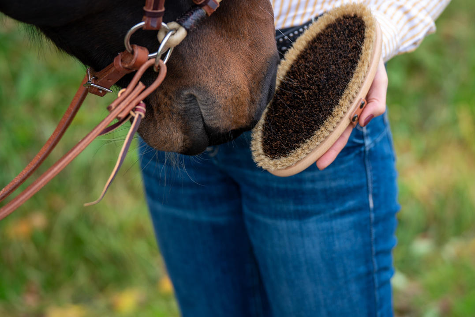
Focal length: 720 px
Before I do anything, I need to know how wide the horse grooming brush seen at (318, 90) is. Reply in plain English.
9.3 centimetres wide.
What's your best estimate of how long the horse grooming brush seen at (318, 90) is? Reply in plain English.
Approximately 19.0 centimetres.
